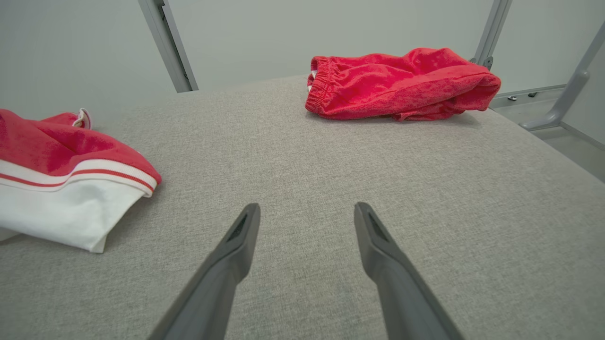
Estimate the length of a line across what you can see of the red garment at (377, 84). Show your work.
True span ≈ 18.9 cm
Endpoints: (309, 86), (500, 83)
Span in pixels = √((500 − 309)² + (86 − 83)²) = 191 px
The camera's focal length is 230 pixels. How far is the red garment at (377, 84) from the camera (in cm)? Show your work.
Distance = focal length × true span ÷ span in pixels = 230 × 18.9 ÷ 191 = 22.8 cm
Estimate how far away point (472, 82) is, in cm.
22.3
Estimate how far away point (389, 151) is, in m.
0.220
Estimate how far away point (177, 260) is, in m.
0.152
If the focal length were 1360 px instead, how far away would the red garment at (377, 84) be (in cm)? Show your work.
Distance = focal length × true span ÷ span in pixels = 1360 × 18.9 ÷ 191 = 134.6 cm
